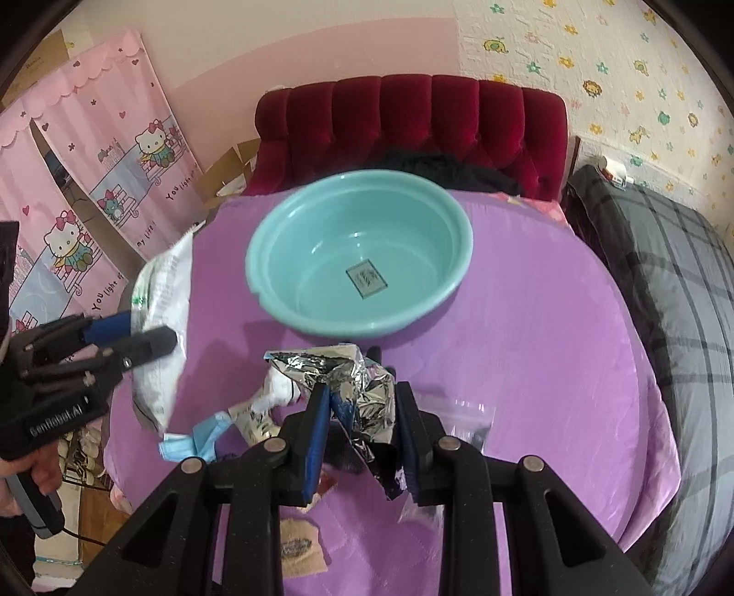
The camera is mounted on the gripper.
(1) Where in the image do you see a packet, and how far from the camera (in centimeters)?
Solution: (161, 321), 14.3cm
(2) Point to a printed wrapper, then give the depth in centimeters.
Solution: (257, 417), 28.9cm
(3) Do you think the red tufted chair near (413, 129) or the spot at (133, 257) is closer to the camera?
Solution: The red tufted chair near (413, 129)
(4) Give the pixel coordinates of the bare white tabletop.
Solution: Can't see any bare white tabletop
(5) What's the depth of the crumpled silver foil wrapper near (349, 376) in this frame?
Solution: 11.8cm
